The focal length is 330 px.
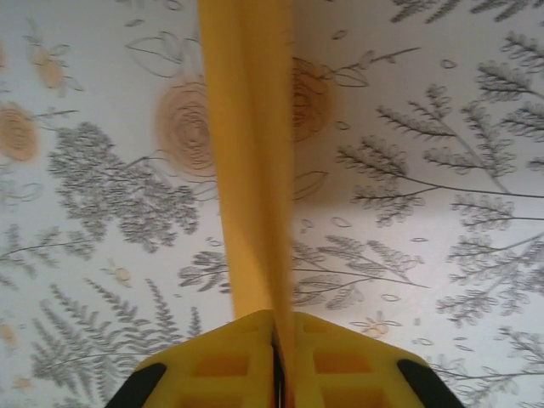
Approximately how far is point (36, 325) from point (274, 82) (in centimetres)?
21.7

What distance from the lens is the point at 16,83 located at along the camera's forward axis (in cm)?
15.9

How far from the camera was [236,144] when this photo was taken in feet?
0.437

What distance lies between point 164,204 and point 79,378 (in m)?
0.152

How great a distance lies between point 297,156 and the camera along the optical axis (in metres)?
0.127

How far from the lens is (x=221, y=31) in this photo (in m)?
0.122

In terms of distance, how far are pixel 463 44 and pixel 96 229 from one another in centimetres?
17.7

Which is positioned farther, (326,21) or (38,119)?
(38,119)

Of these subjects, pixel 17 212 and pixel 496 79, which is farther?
pixel 17 212

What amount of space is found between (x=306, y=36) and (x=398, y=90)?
36 mm

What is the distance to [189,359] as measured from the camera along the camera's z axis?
0.214 feet

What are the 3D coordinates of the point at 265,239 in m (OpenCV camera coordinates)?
(-0.004, 0.015, 0.141)

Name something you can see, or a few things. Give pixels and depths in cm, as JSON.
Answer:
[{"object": "paper plane", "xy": [248, 161], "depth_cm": 13.4}]

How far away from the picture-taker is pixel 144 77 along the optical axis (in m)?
0.137

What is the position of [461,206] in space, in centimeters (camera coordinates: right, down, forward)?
(6.5, 0.1, 11.5)

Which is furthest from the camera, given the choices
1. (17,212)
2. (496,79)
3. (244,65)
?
(17,212)

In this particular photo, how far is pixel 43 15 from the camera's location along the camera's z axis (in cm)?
14.3

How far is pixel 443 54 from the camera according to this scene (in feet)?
0.339
